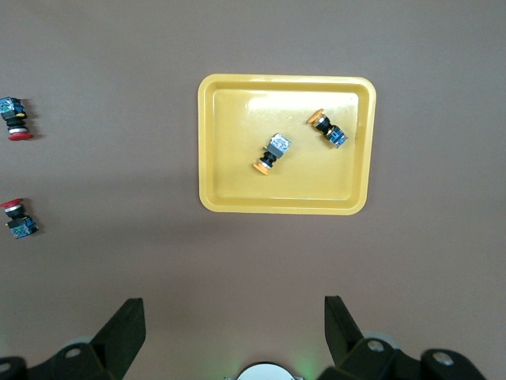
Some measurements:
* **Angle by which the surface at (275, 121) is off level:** 0 degrees
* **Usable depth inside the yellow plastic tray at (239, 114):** 2.5 centimeters
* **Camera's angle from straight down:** 12 degrees
